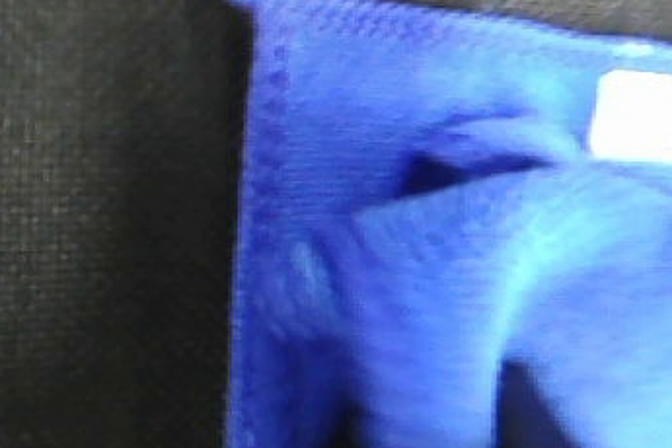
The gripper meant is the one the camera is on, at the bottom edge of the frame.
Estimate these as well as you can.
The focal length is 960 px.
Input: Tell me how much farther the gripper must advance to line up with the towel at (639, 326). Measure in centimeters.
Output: 2.1 centimeters
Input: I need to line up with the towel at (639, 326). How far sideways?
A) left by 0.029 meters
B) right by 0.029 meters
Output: B
